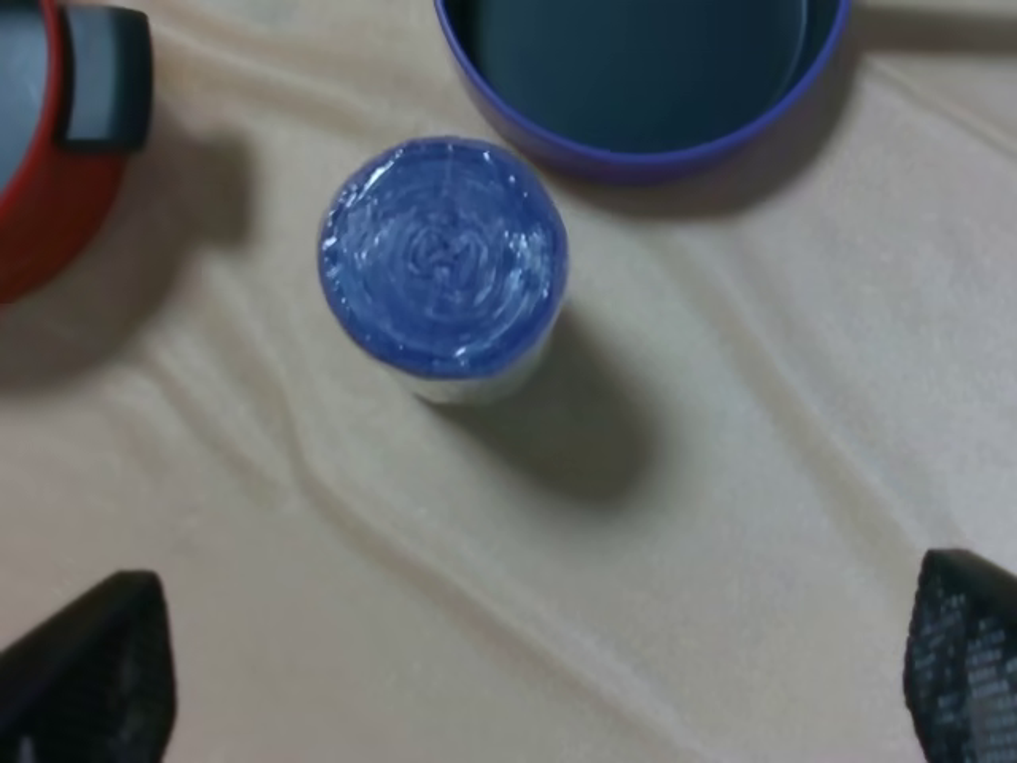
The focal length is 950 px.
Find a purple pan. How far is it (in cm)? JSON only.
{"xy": [615, 91], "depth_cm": 35.3}
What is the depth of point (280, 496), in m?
0.344
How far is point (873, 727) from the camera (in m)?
0.340
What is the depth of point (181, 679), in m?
0.117
